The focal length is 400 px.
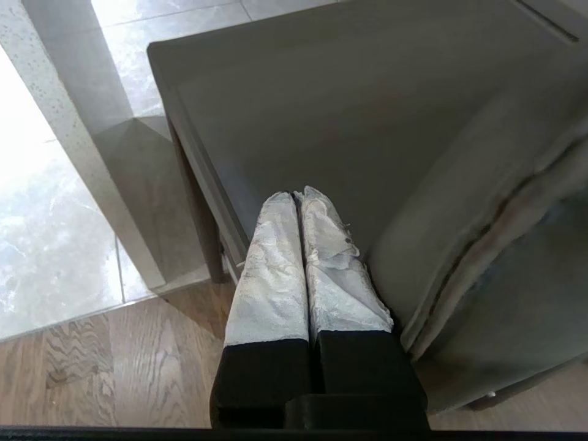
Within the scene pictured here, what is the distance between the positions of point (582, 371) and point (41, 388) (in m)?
1.088

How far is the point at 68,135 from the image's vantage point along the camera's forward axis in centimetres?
50.1

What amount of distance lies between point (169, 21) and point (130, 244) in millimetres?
1201

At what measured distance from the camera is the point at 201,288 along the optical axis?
2.913ft

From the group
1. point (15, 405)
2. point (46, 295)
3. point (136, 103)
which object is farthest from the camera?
point (136, 103)

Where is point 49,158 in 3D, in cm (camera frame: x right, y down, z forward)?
(-71.3, -18.2, 110.5)

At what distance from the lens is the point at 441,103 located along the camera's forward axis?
399 millimetres

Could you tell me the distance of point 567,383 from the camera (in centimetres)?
82.8

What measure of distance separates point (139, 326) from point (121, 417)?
0.179 meters

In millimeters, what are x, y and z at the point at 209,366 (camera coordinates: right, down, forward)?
(-172, 298, 794)

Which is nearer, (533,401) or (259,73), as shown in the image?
(259,73)

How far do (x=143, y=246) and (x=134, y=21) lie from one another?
122.1cm

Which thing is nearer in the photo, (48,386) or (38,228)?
(48,386)

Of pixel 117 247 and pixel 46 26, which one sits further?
pixel 117 247

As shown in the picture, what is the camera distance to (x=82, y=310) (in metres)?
0.840

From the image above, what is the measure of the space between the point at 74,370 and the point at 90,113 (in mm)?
532

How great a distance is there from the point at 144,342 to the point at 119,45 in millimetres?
1180

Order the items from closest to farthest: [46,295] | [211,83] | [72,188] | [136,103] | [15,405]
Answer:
[211,83]
[15,405]
[46,295]
[72,188]
[136,103]

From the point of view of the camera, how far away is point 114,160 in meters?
0.641

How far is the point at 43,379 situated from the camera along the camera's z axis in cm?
75.5

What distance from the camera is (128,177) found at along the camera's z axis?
76.1 centimetres

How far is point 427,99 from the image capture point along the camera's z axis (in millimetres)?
401

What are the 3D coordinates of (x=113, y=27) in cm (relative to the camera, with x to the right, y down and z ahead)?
(-71.6, -76.5, 152.6)
